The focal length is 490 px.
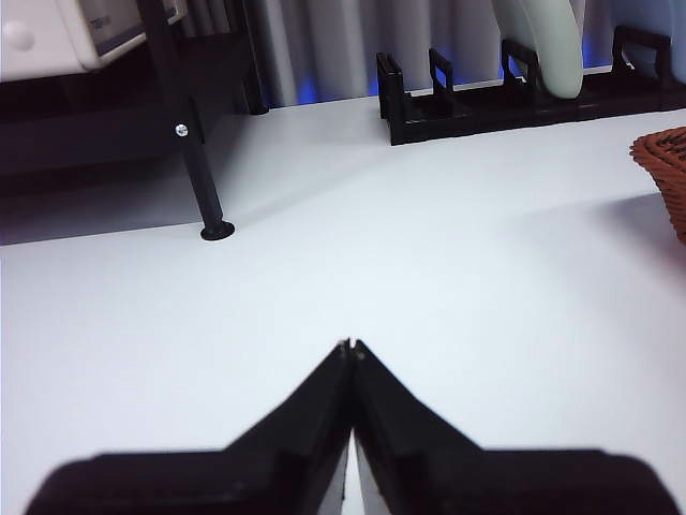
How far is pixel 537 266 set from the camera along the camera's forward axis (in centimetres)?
33.6

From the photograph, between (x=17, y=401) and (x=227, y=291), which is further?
(x=227, y=291)

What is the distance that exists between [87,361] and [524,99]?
519 millimetres

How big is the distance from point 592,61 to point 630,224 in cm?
49.5

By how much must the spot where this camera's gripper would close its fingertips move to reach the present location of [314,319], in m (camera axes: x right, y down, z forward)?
(-0.024, 0.013, 0.181)

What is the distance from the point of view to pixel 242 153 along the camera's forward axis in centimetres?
58.3

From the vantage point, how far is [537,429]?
0.757ft

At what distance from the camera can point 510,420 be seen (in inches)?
9.30

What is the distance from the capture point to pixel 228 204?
471 millimetres

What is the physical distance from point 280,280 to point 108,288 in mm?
132

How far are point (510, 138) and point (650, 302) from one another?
285mm

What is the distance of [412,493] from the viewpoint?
2.48 inches

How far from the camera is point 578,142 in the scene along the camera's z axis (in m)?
0.504

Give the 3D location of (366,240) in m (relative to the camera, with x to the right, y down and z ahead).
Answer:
(0.012, -0.014, 0.387)

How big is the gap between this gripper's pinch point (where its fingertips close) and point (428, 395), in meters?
0.135

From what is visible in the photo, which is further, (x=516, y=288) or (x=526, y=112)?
(x=526, y=112)

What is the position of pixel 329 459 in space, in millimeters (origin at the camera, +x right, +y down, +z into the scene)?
(-4, 38, 91)

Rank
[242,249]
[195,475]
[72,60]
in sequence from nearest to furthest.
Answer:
[195,475], [72,60], [242,249]

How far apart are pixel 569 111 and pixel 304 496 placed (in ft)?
1.875

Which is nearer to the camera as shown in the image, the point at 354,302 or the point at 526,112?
the point at 354,302

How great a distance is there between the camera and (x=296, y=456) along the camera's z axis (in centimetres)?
6.5

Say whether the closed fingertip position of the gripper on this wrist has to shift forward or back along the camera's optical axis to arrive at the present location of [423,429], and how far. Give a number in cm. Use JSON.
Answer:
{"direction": "back", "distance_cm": 4.9}

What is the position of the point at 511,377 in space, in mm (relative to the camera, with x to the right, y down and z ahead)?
(85, 63, 258)

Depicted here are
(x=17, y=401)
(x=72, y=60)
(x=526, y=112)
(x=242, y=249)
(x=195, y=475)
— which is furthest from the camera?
(x=526, y=112)

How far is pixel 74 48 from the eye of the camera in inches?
12.79

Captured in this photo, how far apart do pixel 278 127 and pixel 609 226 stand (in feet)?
1.433

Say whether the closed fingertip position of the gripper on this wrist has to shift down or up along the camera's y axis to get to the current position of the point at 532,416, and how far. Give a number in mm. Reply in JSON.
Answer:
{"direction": "down", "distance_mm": 50}
